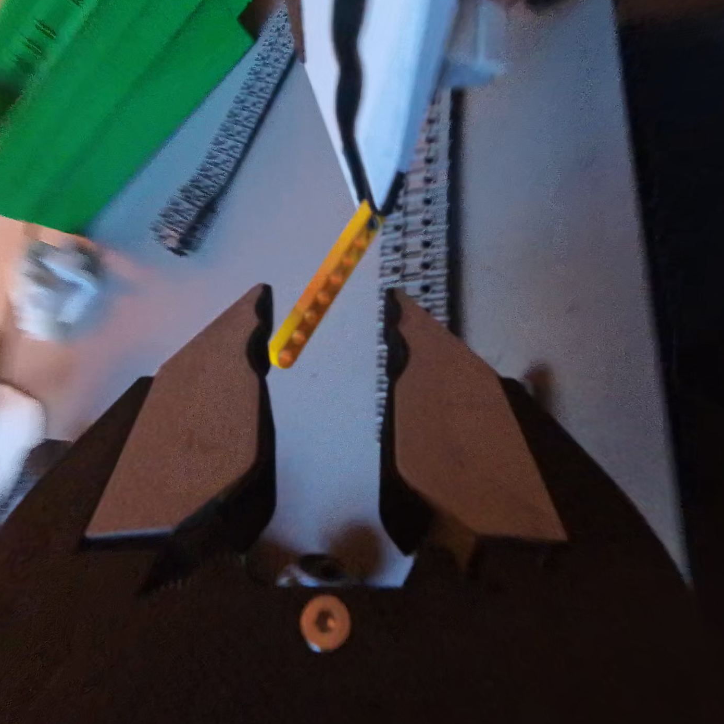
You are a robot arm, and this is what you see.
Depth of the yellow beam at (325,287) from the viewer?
About 14.4 centimetres from the camera.

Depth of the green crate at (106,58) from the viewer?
About 27.8 centimetres from the camera.

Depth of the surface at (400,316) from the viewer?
About 11.5 centimetres from the camera.

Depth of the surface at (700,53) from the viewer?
About 24.8 centimetres from the camera.

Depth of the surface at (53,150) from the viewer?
About 31.9 centimetres from the camera.

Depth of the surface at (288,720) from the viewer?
About 4.5 centimetres from the camera.

